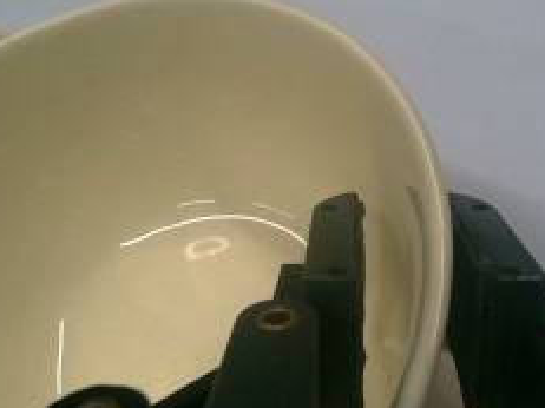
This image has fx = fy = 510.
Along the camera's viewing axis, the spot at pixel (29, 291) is 17.8 centimetres out.
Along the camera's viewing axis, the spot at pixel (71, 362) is 16.9 centimetres out.
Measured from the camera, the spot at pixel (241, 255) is 17.1 centimetres away.
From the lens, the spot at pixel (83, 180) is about 18.1 centimetres away.
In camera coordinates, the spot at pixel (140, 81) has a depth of 16.6 centimetres.
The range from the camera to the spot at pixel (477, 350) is 7.2 centimetres.
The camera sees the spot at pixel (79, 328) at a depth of 17.5 centimetres.
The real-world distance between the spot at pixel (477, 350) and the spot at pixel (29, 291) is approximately 15.0 centimetres.
